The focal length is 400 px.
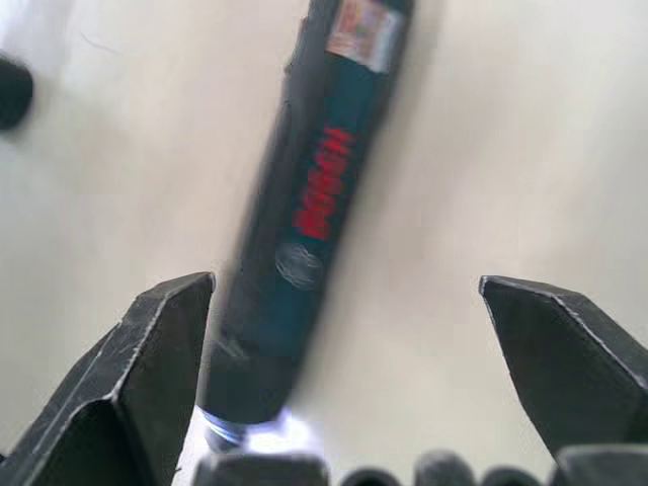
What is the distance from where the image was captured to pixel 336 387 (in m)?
0.142

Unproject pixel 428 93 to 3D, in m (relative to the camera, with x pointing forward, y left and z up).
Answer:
(0.139, -0.037, 0.051)

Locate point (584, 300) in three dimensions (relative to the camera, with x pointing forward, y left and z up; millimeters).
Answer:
(74, -49, -12)

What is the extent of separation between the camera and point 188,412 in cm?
8.2

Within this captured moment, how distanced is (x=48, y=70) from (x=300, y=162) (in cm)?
18.4

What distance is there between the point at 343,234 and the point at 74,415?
0.338 ft

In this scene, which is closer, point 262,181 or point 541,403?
point 541,403

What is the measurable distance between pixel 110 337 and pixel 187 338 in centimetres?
1.9

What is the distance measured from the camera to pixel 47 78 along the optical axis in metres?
0.219

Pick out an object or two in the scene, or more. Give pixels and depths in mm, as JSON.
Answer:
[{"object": "screwdriver", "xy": [319, 224], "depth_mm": 136}]

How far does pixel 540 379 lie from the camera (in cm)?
7.9

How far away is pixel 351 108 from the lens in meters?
0.135

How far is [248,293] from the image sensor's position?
13.7cm

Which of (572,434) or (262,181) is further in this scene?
(262,181)

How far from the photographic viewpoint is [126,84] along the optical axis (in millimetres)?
196

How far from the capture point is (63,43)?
8.55 inches

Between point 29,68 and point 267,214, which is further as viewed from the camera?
point 29,68

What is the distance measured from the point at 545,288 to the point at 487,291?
0.020 metres
